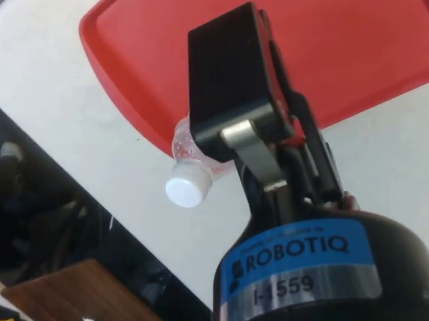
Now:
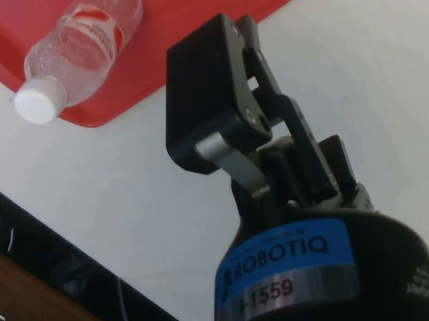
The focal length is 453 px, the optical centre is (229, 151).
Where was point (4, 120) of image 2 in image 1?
[128, 156]
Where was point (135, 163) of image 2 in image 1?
[244, 210]
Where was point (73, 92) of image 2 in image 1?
[219, 174]
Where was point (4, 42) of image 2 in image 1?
[141, 90]
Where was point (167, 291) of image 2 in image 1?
out of view
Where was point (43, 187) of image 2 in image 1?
[154, 219]
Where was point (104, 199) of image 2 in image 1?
[208, 237]
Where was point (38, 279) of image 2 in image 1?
[133, 295]
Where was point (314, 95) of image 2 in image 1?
out of view
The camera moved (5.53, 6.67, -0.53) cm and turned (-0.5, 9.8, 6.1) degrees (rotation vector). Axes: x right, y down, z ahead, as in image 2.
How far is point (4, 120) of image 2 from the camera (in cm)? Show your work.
Match in image 1: (128, 156)
Lens distortion: small
With the camera's turn undone = (128, 156) rotated by (0.5, -9.8, -6.1) degrees = (44, 168)
Parallax in y = 168 − 120 = 48 px
Pixels from centre = 168 − 151 = 17 px
Depth = (focal length × move down − pixels from centre × move ahead) ÷ parallax = (453 × 6.67 − 17 × (-0.53)) ÷ 48 = (3021.51 − (-9.01)) ÷ 48 = 3030.52 ÷ 48 = 63.1 cm
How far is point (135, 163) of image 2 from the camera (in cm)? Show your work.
Match in image 1: (244, 210)
Lens distortion: small
With the camera's turn undone = (244, 210) rotated by (0.5, -9.8, -6.1) degrees = (172, 209)
Parallax in y = 209 − 163 = 46 px
Pixels from centre = 209 − 151 = 58 px
Depth = (focal length × move down − pixels from centre × move ahead) ÷ parallax = (453 × 6.67 − 58 × (-0.53)) ÷ 46 = (3021.51 − (-30.74)) ÷ 46 = 3052.25 ÷ 46 = 66.4 cm
